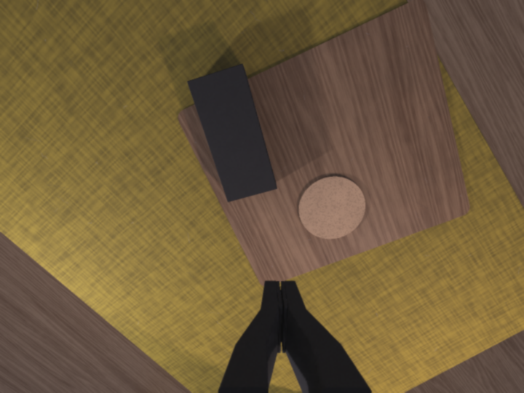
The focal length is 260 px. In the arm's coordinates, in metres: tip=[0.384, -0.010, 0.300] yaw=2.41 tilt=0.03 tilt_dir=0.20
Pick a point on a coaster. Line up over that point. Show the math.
Coaster: at (332, 207)
Spot straight below the gripper: (270, 187)
Offset right in the image ~ 0.092 m
Offset up in the image ~ -0.038 m
Image right, in the arm's axes = (cos(yaw), sin(yaw)) = (cos(2.41), sin(2.41)) = (-0.744, 0.668)
Image up, in the arm's axes = (-sin(yaw), cos(yaw)) = (-0.668, -0.744)
Move = offset right * image right + offset up * image up = 0.092 * (-0.744, 0.668) + (-0.038) * (-0.668, -0.744) = (-0.043, 0.090) m
Target = tip + move = (0.384, -0.010) + (-0.043, 0.090) = (0.341, 0.080) m
Length of the move = sqrt((-0.043)**2 + 0.090**2) = 0.100 m
Already lined up (within 0.02 m)? 0.100 >= 0.02, so no
